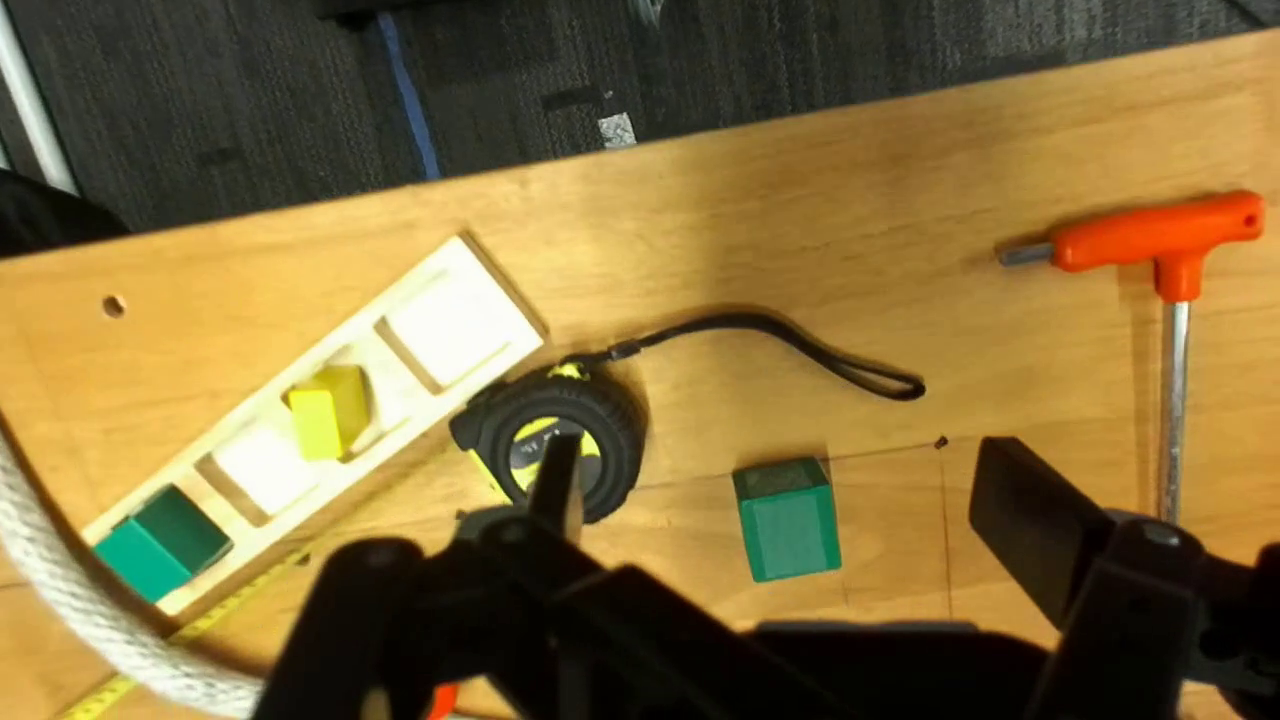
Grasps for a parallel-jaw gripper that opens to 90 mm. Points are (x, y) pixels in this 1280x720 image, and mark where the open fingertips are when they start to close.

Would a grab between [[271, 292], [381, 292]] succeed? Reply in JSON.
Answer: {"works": false, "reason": "misses"}

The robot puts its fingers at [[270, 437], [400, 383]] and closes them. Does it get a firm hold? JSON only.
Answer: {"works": true}

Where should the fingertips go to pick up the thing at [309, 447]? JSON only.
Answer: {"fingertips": [[283, 415], [385, 403]]}

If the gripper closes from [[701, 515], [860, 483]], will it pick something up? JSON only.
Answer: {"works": true}

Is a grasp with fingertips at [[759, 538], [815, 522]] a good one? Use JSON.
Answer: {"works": false, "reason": "too_narrow"}

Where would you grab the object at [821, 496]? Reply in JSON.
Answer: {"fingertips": [[714, 522], [850, 494]]}

